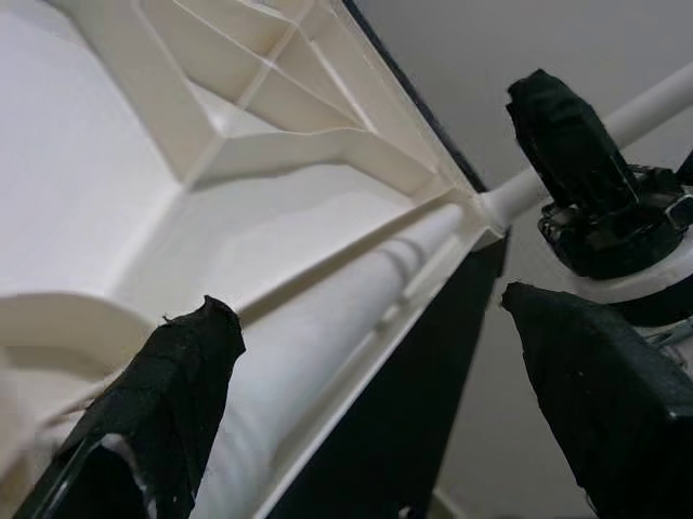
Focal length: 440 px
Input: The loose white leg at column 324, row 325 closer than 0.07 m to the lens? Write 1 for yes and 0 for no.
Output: 0
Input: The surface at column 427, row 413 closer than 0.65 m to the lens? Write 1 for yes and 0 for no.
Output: 1
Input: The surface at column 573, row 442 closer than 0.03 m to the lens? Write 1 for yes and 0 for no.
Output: 0
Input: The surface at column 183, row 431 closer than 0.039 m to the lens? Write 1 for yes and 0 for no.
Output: 0
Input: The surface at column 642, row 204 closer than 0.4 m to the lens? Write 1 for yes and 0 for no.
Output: 1
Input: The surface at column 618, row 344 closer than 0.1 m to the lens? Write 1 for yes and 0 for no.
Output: 1
